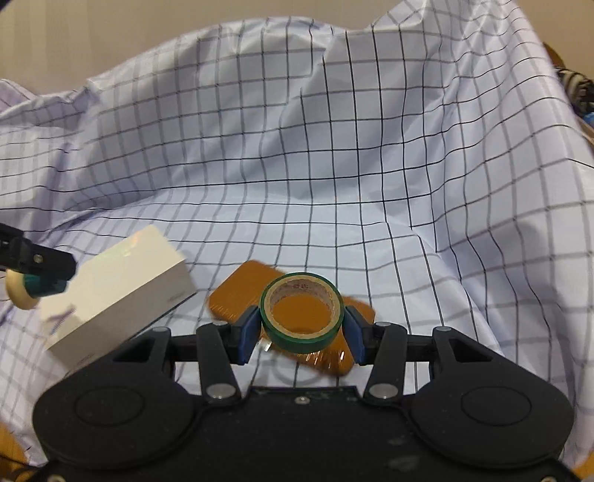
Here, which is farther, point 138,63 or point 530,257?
point 138,63

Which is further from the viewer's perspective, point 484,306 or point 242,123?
point 242,123

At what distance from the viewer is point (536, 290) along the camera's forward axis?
169mm

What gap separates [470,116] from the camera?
284 mm

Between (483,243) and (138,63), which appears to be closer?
(483,243)

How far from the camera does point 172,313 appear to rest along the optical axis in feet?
0.863

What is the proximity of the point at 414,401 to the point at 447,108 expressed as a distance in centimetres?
37.0

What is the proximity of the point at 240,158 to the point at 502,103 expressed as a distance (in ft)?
1.203

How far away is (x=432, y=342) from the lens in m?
0.083

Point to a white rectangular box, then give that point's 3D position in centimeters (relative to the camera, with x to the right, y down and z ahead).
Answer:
(115, 289), at (-18.1, 4.5, 21.8)

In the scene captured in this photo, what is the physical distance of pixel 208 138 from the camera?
0.385m

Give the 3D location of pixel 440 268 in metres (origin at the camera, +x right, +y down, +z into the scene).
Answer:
(0.141, 0.026, 0.264)

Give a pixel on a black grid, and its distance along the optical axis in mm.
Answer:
(334, 148), 359 mm

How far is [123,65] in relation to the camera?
306 mm

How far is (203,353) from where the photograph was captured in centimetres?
7.2

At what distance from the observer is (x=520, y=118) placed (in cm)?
19.6

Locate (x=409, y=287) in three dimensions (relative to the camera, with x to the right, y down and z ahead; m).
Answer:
(0.109, 0.046, 0.272)

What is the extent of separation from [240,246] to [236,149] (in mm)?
155

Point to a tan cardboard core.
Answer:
(301, 312)

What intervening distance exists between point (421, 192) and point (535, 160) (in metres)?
0.178
